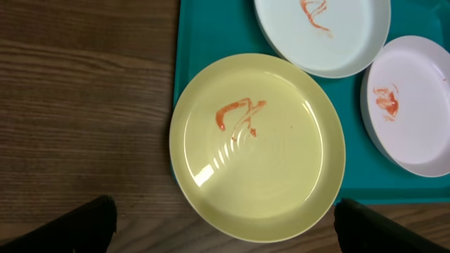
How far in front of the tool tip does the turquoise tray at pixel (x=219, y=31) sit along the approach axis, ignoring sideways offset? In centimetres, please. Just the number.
20.7
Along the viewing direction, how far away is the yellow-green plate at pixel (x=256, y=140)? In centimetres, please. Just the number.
24.0
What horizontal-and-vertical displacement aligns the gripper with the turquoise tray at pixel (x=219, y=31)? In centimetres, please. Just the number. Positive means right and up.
-0.6, +5.6
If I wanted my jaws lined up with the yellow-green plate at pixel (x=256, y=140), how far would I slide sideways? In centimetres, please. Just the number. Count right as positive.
+3.3
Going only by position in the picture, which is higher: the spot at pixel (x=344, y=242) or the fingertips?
the fingertips
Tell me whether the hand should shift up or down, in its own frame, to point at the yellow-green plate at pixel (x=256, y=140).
down
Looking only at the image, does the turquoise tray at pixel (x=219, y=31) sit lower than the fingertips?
no
